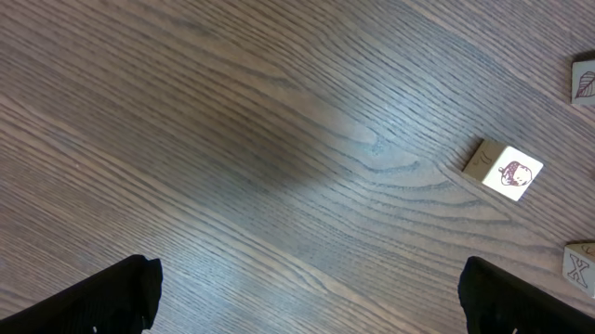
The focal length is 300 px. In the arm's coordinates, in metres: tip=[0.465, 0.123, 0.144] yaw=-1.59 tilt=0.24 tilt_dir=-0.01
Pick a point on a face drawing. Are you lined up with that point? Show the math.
Face drawing: pixel (517, 176)
Going straight down, the gripper lands at: (298, 170)
Gap right in the picture ≈ 0.151 m
Gap up in the picture ≈ 0.005 m
Picture right, in the arm's axes = (cos(yaw), sin(yaw)) = (cos(-1.59), sin(-1.59)) = (-0.019, -1.000)
Picture up, in the arm's axes = (-sin(yaw), cos(yaw)) = (1.000, -0.019)
Move = gap right * picture right + gap up * picture up = 0.151 * (-0.019, -1.000) + 0.005 * (1.000, -0.019) = (0.002, -0.151) m
Target = tip + move = (0.465, 0.123) + (0.002, -0.151) = (0.467, -0.028) m
Distance to move = sqrt(0.002^2 + (-0.151)^2) = 0.151 m
Lined up (within 0.02 m)? 0.151 >= 0.02, so no
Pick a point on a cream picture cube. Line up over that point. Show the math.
Cream picture cube: pixel (581, 72)
Going straight down, the gripper lands at: (298, 170)
Gap right in the picture ≈ 0.199 m
Gap up in the picture ≈ 0.076 m
Picture right, in the arm's axes = (cos(yaw), sin(yaw)) = (cos(-1.59), sin(-1.59)) = (-0.019, -1.000)
Picture up, in the arm's axes = (-sin(yaw), cos(yaw)) = (1.000, -0.019)
Move = gap right * picture right + gap up * picture up = 0.199 * (-0.019, -1.000) + 0.076 * (1.000, -0.019) = (0.072, -0.200) m
Target = tip + move = (0.465, 0.123) + (0.072, -0.200) = (0.537, -0.077) m
Distance to move = sqrt(0.072^2 + (-0.200)^2) = 0.213 m
Lined up before the move (within 0.02 m)? 0.213 >= 0.02, so no
